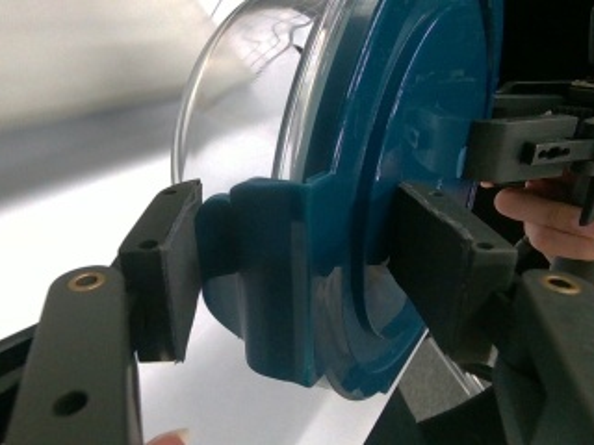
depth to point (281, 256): 9.2 centimetres
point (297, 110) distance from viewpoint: 9.6 centimetres
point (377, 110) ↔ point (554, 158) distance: 10.6 centimetres
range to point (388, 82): 10.1 centimetres
